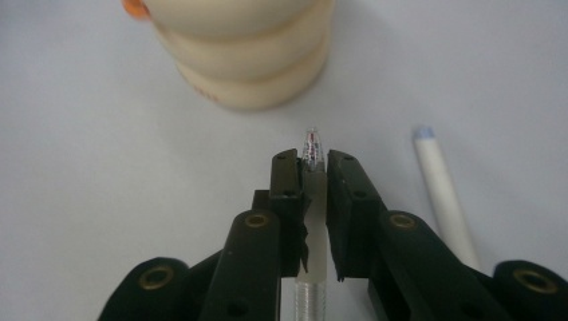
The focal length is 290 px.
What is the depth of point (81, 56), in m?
0.217
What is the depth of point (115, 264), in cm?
16.8
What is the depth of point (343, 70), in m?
0.199
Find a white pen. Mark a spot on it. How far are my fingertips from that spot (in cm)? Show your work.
Where the fingertips would meet: pixel (306, 177), depth ≈ 11.2 cm
White pen: pixel (452, 224), depth ≈ 15.8 cm
Forward = object depth − fingertip depth = 15.8 − 11.2 = 4.6 cm
Right of the fingertips ≈ 8.3 cm
Down from the fingertips ≈ 2.8 cm
Distance = √(forward² + right² + down²) = √(4.6² + 8.3² + 2.8²) = 9.9 cm
